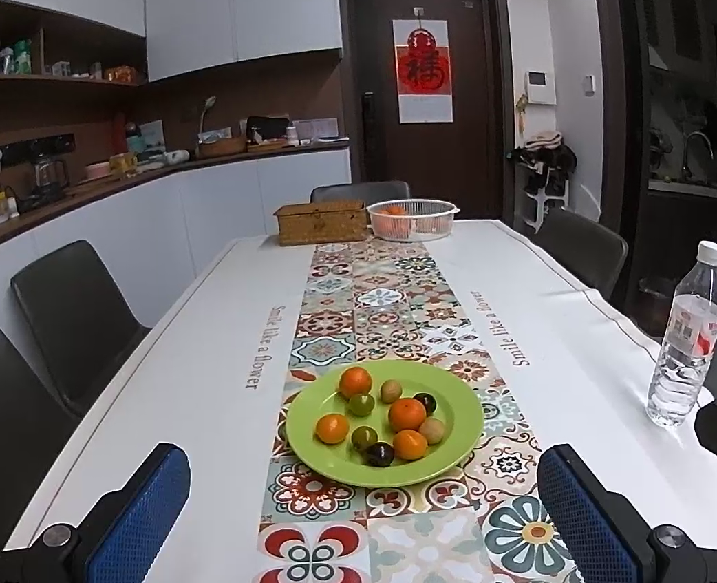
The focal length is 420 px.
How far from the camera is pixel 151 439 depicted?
466mm

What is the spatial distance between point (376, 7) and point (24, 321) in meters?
2.45

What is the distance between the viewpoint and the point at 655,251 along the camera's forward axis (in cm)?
194.3

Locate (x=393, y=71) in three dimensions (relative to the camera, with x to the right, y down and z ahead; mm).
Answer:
(211, -1349, 2342)

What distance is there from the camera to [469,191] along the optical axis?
2.62 m

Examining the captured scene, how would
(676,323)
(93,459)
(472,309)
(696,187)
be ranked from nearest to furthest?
(676,323) → (93,459) → (472,309) → (696,187)

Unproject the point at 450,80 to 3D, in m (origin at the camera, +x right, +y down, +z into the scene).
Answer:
(0.561, -1.323, 2.360)

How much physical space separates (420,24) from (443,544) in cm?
269.7

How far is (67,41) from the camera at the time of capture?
4.391 ft

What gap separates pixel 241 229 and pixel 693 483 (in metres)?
2.17

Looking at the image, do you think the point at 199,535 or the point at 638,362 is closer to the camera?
the point at 199,535

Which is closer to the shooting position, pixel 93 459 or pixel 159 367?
pixel 93 459

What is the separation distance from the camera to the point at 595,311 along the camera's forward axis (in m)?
0.71

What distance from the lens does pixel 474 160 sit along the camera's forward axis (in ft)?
8.34

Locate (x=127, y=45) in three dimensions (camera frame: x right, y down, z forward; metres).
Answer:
(-1.220, -1.342, 1.733)

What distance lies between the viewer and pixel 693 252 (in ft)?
6.38

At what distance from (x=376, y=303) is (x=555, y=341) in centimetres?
33.5

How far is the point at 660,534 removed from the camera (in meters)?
0.06

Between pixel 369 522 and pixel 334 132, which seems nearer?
pixel 369 522

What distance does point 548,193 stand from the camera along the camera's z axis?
2188 millimetres

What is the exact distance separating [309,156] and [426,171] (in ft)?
2.76

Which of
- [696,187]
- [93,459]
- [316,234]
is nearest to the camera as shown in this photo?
[93,459]

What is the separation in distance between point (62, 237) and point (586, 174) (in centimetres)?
237.7
